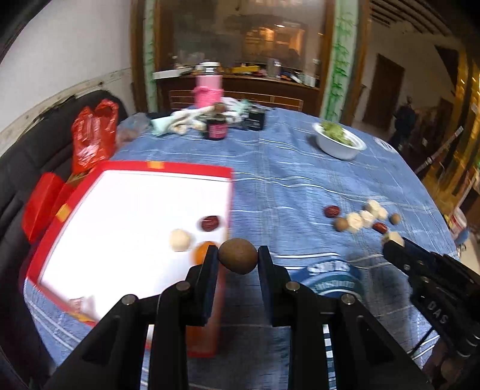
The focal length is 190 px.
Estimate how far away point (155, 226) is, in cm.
22.4
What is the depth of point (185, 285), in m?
0.08
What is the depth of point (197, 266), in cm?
9.7
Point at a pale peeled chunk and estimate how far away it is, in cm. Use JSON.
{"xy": [179, 239], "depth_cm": 19.8}
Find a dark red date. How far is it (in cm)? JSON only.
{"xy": [210, 223], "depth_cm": 22.4}
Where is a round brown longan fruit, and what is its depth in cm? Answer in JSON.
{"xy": [238, 259], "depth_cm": 10.8}
